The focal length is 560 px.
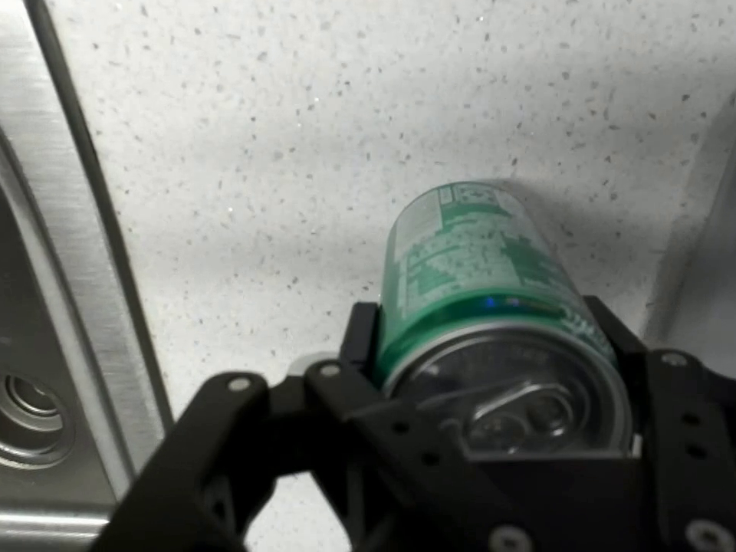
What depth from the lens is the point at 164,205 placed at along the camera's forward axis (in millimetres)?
235

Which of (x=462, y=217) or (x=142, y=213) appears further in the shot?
(x=142, y=213)

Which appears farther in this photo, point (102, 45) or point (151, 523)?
point (102, 45)

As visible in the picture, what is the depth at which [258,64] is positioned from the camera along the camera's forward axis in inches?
8.07

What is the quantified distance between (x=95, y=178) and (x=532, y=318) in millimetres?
191

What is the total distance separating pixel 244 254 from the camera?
242 millimetres

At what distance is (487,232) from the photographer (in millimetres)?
160

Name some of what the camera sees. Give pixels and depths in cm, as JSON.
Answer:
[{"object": "sink", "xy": [75, 229], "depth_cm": 24.1}]

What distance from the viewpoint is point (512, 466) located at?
0.302ft

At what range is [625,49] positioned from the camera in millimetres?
192

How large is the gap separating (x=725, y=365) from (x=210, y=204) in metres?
0.232

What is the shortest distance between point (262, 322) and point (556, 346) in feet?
0.532

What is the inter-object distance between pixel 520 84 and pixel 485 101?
1.3 centimetres

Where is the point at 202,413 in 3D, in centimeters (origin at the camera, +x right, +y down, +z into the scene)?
(-3.2, 2.6, 10.8)

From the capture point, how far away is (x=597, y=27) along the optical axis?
19.0cm

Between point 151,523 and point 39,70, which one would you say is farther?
point 39,70

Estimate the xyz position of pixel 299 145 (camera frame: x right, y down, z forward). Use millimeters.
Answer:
(-27, -51, 218)

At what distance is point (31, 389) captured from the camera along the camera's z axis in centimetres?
51.0
